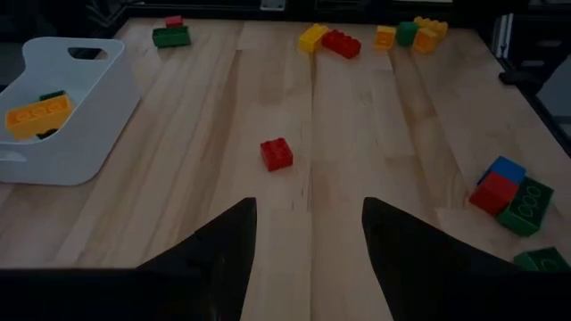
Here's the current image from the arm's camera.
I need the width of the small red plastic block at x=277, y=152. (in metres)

0.04 m.

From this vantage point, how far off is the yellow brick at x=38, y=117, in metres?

0.33 m.

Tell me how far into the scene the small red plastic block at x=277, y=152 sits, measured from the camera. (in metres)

0.35 m.

